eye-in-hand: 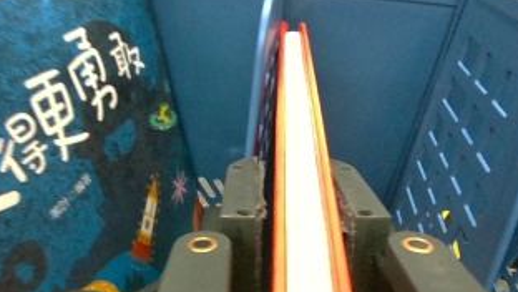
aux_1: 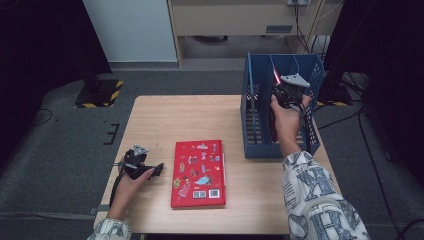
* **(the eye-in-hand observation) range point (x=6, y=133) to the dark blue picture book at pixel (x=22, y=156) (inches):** 0.3
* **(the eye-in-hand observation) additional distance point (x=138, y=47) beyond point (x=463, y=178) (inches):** 1.1
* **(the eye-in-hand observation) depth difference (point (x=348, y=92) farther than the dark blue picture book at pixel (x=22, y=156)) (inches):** 3.5
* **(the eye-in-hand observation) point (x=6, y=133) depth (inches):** 4.0
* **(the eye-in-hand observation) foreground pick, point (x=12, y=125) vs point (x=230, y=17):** point (x=12, y=125)
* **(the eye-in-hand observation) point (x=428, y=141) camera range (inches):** 7.1
